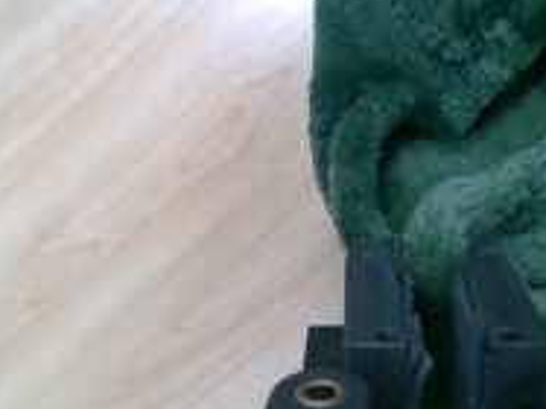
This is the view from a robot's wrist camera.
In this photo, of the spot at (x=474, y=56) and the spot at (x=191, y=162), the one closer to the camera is the spot at (x=474, y=56).
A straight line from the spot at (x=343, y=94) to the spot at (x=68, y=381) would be 14cm long.
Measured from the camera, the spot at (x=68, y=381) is 21cm away.
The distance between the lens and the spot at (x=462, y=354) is 8cm.
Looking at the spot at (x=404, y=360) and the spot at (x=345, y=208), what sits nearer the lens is the spot at (x=404, y=360).
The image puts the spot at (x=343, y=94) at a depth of 13cm.
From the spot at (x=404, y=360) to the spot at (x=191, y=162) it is 18cm.
